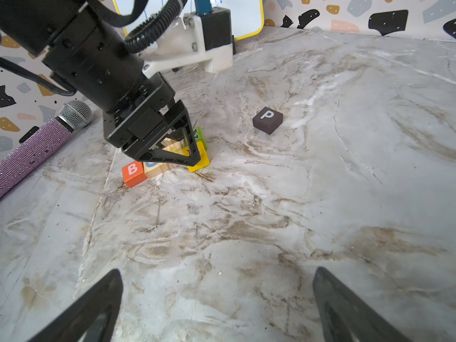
<question>Is pulling the block at pixel (267, 120) to the left in the photo a way to move it away from the microphone?</question>
<answer>no</answer>
<question>Measuring how far the microphone is from the cube at pixel (205, 163), with the tape's end hooked on the microphone, which way does the tape run across the photo: left or right?</question>
<answer>right</answer>
<question>Which way, right or left, would I slide the gripper in a photo edit to move it away from the block at pixel (267, 120)?</question>
<answer>left</answer>
